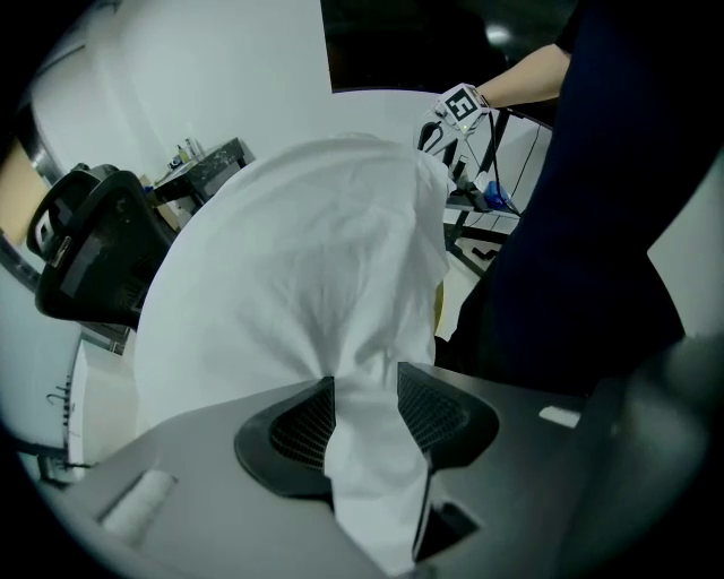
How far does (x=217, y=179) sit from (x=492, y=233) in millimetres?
2363

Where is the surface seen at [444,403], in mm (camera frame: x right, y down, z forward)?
(32, 46, 55)

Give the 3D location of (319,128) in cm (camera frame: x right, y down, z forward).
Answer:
(-26.2, -94.4, 79.4)

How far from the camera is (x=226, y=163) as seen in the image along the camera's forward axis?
0.82 meters

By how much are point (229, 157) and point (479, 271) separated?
189.1cm

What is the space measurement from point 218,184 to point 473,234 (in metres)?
2.24

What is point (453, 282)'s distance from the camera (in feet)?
3.65

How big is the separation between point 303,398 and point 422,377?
5.5 cm

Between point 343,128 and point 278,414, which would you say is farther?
point 343,128

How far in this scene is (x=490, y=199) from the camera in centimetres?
60.1

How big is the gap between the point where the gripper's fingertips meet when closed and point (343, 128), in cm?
119.7

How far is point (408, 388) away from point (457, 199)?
0.78 meters

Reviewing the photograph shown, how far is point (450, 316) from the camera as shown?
39.72 inches

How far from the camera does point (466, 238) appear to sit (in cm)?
131.2

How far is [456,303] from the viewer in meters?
1.04

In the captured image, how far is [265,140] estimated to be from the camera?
85.8cm

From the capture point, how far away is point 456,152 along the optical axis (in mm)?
647

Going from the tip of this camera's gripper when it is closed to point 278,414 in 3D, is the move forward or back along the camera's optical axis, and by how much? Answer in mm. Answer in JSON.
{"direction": "back", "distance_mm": 64}

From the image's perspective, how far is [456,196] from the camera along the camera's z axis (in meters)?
0.64

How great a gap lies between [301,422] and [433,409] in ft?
0.18

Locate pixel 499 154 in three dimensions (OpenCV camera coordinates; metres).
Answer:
(0.825, -0.791, 0.709)
